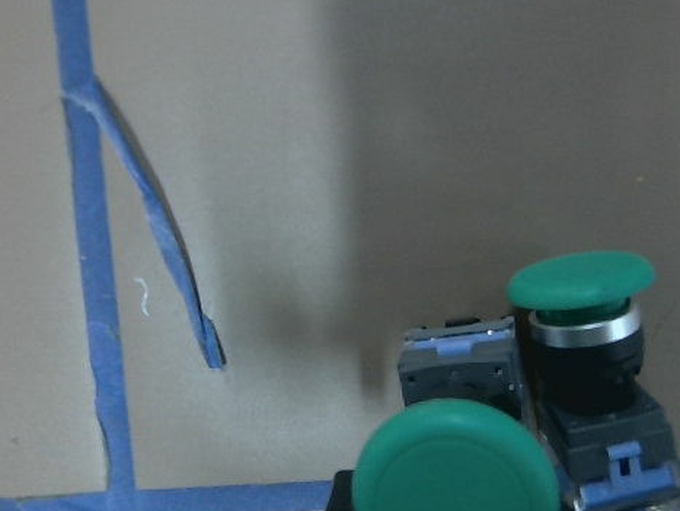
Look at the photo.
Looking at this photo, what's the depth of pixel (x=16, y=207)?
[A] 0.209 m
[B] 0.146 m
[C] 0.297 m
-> [A]
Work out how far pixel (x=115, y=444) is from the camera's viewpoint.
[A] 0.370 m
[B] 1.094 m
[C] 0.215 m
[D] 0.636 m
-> [C]
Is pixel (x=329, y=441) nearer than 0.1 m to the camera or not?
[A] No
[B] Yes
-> [A]
